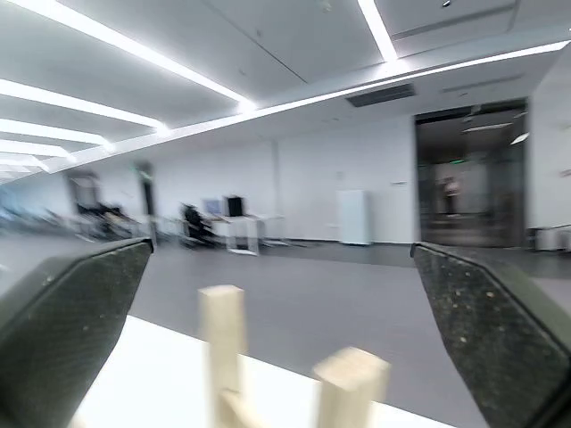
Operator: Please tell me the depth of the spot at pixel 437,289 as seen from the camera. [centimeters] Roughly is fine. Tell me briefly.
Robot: 8 cm or so.
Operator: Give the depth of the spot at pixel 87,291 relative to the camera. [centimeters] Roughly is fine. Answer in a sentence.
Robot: The camera is 7 cm from the spot at pixel 87,291.
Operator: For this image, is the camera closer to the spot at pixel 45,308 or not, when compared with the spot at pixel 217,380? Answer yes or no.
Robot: Yes
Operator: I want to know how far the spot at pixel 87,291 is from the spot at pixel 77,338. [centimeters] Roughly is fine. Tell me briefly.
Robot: Around 1 cm.
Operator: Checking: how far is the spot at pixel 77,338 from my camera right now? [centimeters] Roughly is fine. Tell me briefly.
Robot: Roughly 6 cm from the viewpoint.
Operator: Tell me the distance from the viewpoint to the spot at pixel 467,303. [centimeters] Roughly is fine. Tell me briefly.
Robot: Estimated at 7 cm.
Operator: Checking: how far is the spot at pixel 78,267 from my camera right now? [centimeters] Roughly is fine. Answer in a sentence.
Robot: I'd estimate 6 cm.
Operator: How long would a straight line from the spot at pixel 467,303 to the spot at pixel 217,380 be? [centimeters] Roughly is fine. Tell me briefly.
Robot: Roughly 25 cm.
